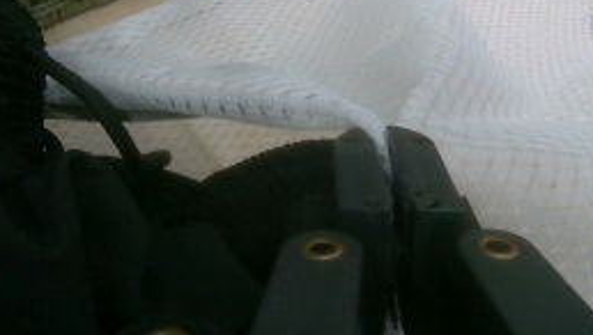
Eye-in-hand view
Do you think the surface at (396, 308) or the surface at (263, 331) is closer to the camera?
Answer:
surface at (263, 331)
depth of the surface at (293, 99)
(Unit: millimeters) A rough figure will do. Number only.
Answer:
144
Give the depth of the surface at (185, 42) relative to the camera. (Unit: millimeters) A rough figure will do. Number only.
Answer:
265
I'd like the distance from the camera to the surface at (313, 274). (Unit: millimeters) A rough figure will do. Number only.
Answer:
66
